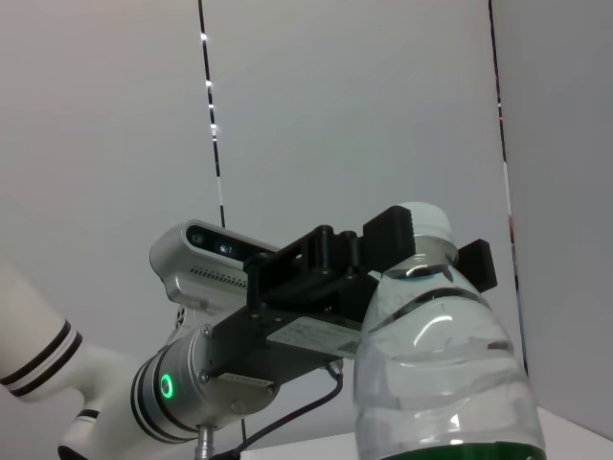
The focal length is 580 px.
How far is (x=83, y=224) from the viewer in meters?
0.72

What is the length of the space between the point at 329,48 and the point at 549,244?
15.14 inches

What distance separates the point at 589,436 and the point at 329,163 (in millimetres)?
461

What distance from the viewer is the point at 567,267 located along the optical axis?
0.72 meters

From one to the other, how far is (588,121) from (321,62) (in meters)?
0.34

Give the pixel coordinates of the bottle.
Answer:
[441, 375]

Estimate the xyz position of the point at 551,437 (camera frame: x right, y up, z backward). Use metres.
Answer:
(0.288, -0.249, -0.709)

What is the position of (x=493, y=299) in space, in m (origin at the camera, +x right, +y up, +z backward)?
(0.255, -0.096, -0.821)

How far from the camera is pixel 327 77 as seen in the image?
773mm

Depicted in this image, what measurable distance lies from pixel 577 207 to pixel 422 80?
0.26 metres

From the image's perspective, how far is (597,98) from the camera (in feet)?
2.10

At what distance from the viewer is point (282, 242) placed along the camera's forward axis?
0.76 m

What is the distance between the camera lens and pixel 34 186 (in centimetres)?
70.9

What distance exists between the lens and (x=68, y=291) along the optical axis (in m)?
0.72

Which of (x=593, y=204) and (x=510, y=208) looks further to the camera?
(x=510, y=208)

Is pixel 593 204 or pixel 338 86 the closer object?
pixel 593 204

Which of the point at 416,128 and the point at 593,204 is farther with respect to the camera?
the point at 416,128

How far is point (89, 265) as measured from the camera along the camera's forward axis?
2.365 ft
